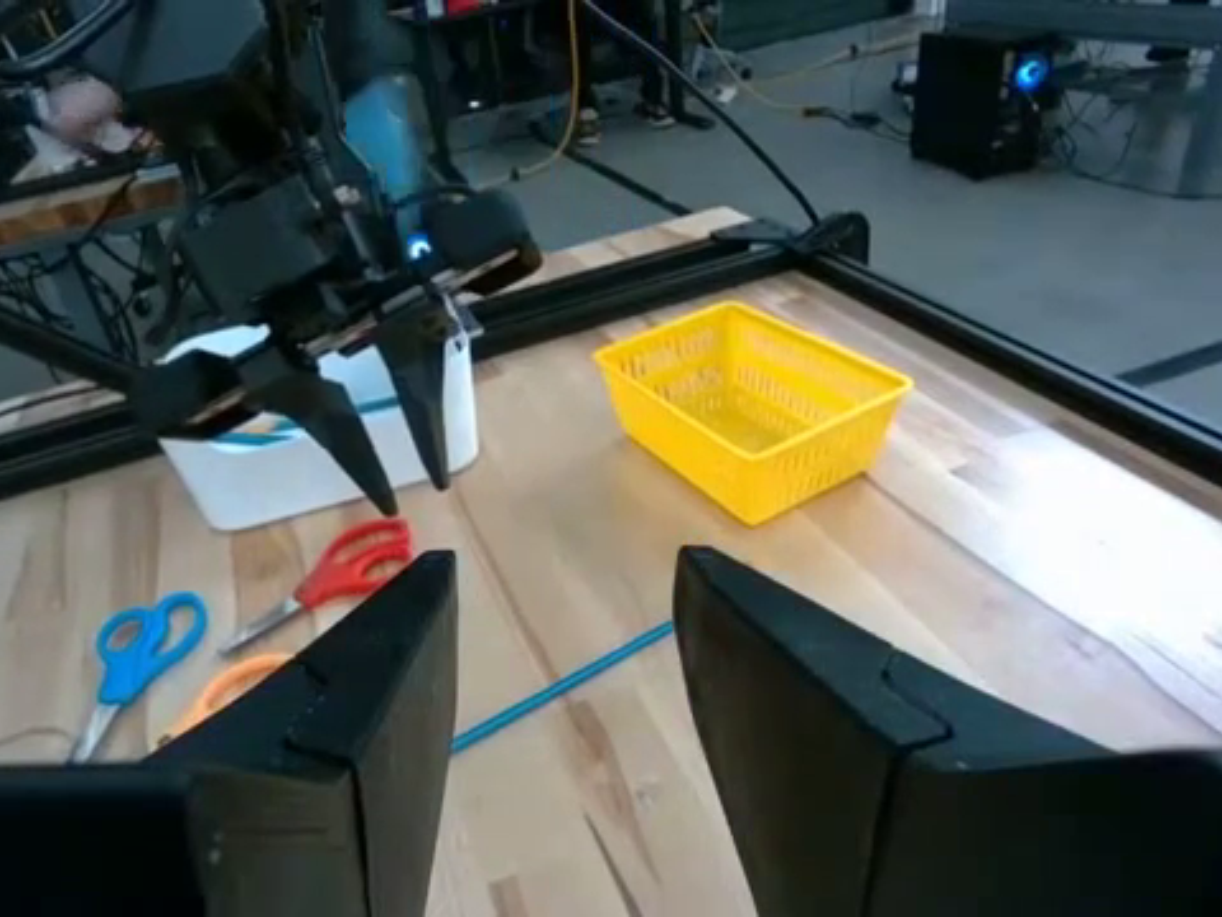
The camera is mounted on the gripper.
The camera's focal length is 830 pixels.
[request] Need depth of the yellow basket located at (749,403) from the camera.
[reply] About 54.1 centimetres
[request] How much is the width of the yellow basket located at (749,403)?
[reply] About 16.5 centimetres
